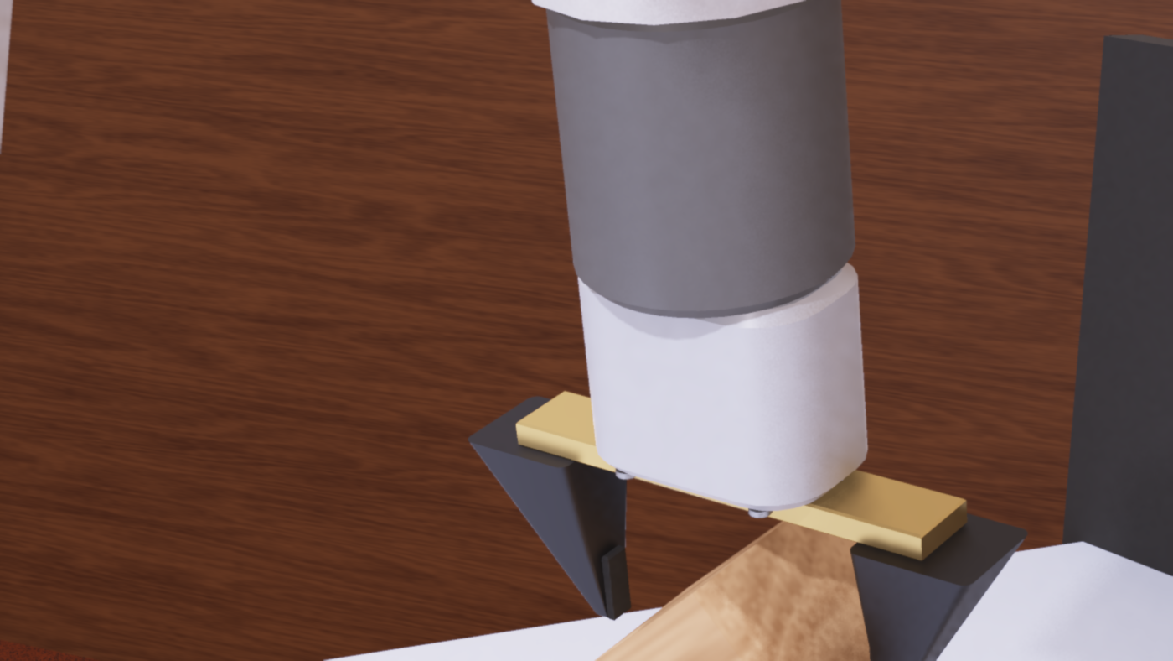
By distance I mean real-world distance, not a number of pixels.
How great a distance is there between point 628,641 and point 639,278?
91 millimetres

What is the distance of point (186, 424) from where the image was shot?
11.515 feet

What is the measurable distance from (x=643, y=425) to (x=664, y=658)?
0.052m

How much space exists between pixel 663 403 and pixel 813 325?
0.037 meters

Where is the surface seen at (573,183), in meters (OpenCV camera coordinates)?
(-0.003, -0.029, 0.528)

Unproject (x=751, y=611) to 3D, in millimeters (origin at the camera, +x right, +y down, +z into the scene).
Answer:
(34, 58, 561)

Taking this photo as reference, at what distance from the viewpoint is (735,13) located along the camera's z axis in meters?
0.491

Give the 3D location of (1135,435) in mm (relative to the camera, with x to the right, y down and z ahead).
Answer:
(220, 42, 1085)

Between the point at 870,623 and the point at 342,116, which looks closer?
the point at 870,623

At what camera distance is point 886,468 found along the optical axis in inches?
122.66

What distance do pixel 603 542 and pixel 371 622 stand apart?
287.7 cm

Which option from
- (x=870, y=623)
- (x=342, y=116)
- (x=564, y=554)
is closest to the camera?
(x=870, y=623)

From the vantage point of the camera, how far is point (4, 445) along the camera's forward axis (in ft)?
11.937

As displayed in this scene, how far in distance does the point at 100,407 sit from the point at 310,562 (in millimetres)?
359

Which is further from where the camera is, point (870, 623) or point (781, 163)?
point (870, 623)

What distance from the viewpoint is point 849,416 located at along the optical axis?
54.5 cm

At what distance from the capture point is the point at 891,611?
0.542m

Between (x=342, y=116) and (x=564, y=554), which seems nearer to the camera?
(x=564, y=554)

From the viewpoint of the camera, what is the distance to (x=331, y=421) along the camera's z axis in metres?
3.417

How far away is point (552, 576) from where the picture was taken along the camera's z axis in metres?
3.323

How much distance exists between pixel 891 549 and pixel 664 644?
0.058 metres

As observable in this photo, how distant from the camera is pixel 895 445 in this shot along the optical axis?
310.6 cm

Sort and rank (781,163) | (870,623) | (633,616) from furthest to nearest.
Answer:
1. (633,616)
2. (870,623)
3. (781,163)
